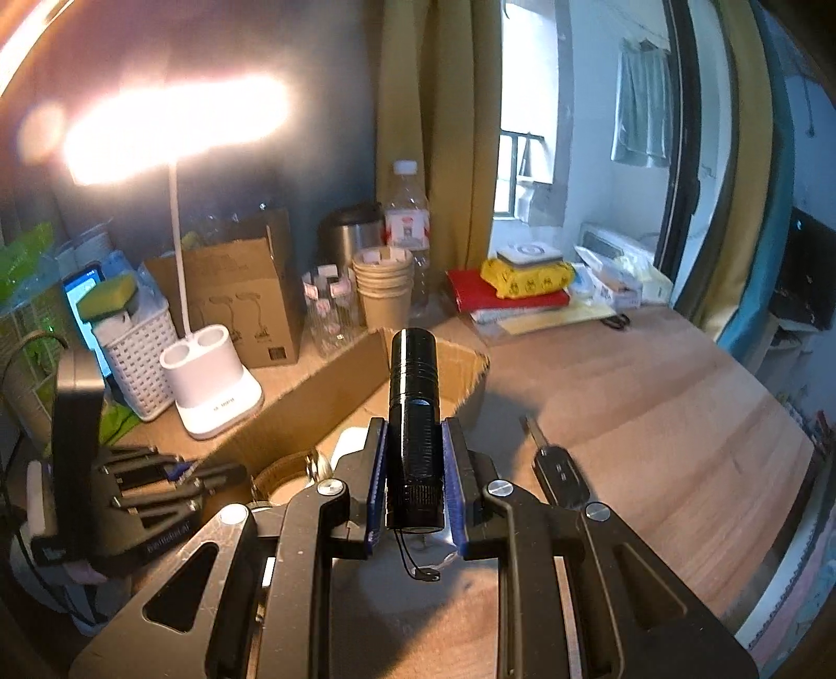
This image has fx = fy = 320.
Question: For my lab report, what is the width of the black flashlight, in centimeters? Tell me briefly.
Answer: Approximately 1.9 centimeters.

Question: What's the camera depth reading for the car key, in centimeters? Tell me briefly.
Answer: Estimated at 24.1 centimeters.

Question: Kindly provide the distance between the cardboard box at (x=324, y=387) and the desk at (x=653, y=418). Use centimeters. Tell me briefly.
Answer: Just about 35.8 centimeters.

Question: At what distance from the camera does the black flashlight appear, in centimeters? Tell me briefly.
Answer: I'd say 11.3 centimeters.

